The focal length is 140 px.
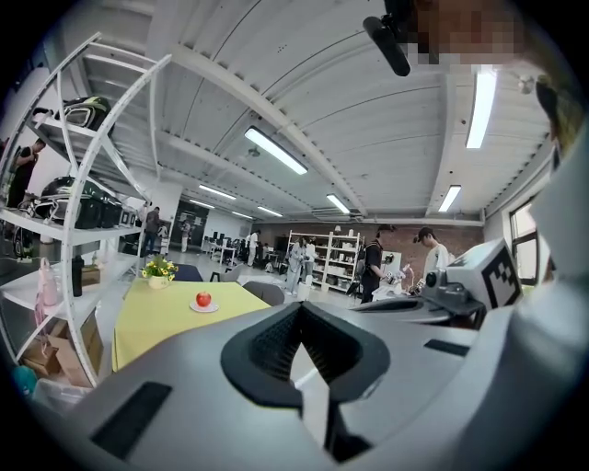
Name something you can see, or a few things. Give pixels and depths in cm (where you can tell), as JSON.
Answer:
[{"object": "apple", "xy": [203, 299], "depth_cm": 60.9}, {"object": "flower pot", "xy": [159, 270]}]

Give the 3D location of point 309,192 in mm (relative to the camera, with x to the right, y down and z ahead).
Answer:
(390, -1279, 4113)

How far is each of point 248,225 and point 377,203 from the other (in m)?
5.33

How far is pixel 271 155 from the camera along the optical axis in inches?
103.49

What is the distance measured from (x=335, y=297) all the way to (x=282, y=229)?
11.459ft

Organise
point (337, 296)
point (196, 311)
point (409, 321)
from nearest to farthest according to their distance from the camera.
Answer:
1. point (409, 321)
2. point (196, 311)
3. point (337, 296)

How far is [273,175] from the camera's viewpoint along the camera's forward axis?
134.39 inches

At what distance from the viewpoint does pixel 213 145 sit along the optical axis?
2.39 meters

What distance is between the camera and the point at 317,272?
16.885ft

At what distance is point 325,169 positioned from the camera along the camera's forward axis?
2461 millimetres

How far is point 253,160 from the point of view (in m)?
2.85

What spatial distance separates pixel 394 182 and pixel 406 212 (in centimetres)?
190.2

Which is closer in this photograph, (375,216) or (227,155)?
(227,155)

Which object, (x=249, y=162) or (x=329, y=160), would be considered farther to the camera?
(x=249, y=162)

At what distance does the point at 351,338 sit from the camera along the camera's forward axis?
0.191 ft

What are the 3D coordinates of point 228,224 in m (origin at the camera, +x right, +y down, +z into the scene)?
(-3.078, -0.485, 5.907)

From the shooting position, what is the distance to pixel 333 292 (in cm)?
423.1

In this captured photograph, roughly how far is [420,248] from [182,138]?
679.0 cm
